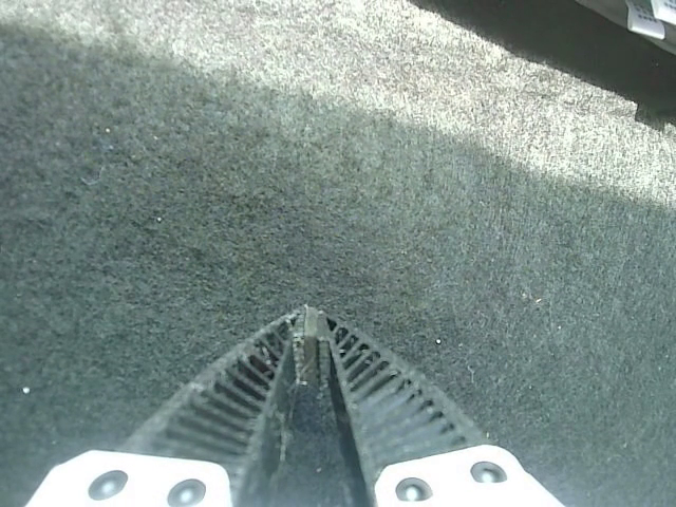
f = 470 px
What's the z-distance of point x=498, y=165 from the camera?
17.3 cm
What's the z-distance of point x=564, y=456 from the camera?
16.4 cm
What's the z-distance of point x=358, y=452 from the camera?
8.4 cm
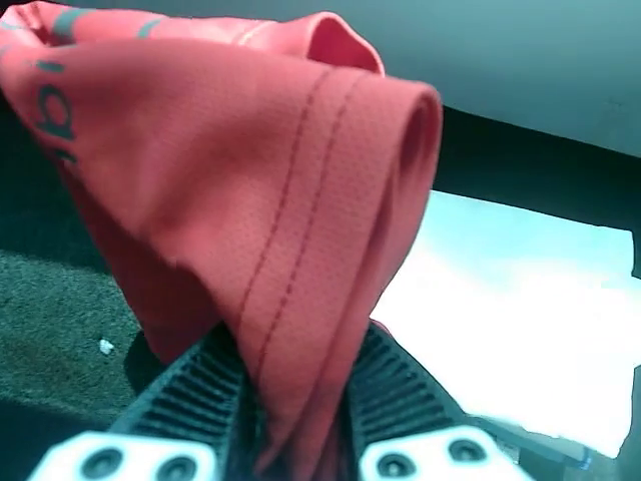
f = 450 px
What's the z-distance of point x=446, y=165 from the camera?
38.7 cm
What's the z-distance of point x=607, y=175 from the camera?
41.2 cm
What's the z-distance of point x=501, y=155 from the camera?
39.8 cm
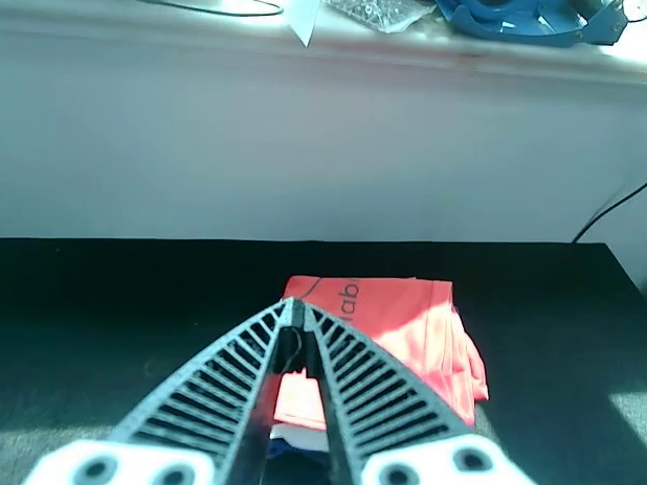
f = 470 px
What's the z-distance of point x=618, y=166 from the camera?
53.7 cm
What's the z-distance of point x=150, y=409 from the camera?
9.1 cm
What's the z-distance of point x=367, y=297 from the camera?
44.3 cm
